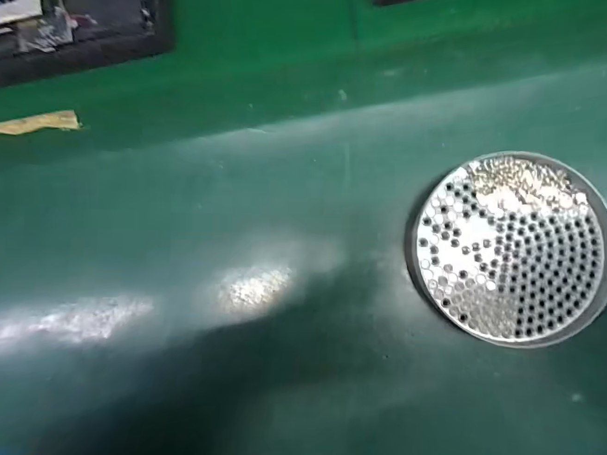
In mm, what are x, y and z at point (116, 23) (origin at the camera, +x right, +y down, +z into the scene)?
(-126, -140, 244)

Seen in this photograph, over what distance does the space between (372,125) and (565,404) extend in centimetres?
25.1

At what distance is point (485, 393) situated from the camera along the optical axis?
271mm

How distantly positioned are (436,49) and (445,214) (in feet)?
0.378

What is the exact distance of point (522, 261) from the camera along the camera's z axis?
0.200m

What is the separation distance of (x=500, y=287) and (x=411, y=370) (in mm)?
131

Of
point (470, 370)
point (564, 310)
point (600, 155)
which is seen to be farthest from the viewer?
point (470, 370)

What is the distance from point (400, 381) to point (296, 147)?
0.712 feet

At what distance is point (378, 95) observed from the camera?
230 millimetres

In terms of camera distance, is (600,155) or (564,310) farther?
(600,155)

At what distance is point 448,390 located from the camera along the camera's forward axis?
0.282m

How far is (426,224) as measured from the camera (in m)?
0.211

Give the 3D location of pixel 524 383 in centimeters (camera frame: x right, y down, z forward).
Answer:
(17.7, 12.4, 25.9)

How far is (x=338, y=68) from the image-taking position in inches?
9.43

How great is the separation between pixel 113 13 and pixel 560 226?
0.324 m

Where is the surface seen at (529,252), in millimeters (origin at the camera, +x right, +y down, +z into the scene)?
(140, 15, 200)

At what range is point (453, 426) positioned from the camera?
27.2 centimetres

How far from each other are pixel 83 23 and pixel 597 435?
454 mm

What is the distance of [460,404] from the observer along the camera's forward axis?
0.276 m

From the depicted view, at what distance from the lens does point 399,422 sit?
28.3 cm

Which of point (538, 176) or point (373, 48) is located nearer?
point (538, 176)

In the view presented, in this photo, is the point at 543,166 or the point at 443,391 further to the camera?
the point at 443,391

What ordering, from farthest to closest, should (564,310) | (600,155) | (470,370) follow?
(470,370) > (600,155) > (564,310)
